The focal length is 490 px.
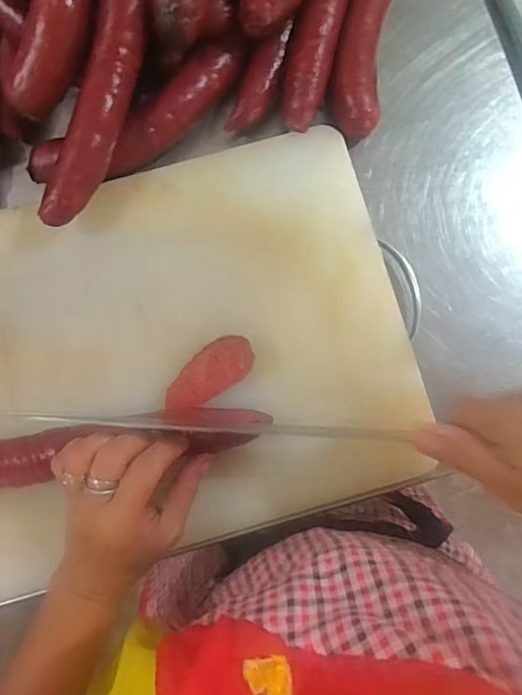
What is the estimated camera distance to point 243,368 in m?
0.37

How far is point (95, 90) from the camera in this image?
35.2 cm

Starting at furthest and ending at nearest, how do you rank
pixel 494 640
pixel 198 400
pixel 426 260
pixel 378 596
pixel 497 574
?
pixel 497 574 → pixel 426 260 → pixel 198 400 → pixel 378 596 → pixel 494 640

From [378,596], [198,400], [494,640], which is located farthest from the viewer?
[198,400]

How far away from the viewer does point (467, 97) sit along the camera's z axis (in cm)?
43.3

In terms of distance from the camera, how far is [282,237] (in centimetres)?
39.2

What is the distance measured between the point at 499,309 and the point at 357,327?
134 mm

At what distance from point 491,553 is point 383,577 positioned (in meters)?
1.22

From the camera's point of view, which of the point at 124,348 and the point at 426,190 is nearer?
the point at 124,348

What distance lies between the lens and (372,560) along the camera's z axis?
271 mm

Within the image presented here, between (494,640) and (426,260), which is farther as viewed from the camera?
(426,260)

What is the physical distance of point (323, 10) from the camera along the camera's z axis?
0.38 metres

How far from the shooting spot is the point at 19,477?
0.35 metres

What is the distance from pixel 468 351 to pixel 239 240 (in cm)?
21.3

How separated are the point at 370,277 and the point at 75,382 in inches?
9.80

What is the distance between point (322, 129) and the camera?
40.3 centimetres

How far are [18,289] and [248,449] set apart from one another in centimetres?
22.9

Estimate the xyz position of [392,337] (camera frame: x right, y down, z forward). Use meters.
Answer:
(0.104, -0.009, 0.389)

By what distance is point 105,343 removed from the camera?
15.21 inches

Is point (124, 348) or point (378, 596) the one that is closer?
point (378, 596)

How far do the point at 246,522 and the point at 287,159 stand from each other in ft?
0.97

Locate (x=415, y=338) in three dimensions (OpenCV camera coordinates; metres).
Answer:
(0.128, -0.008, 0.408)

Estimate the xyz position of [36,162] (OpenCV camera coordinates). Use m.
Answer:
(-0.188, -0.155, 0.391)
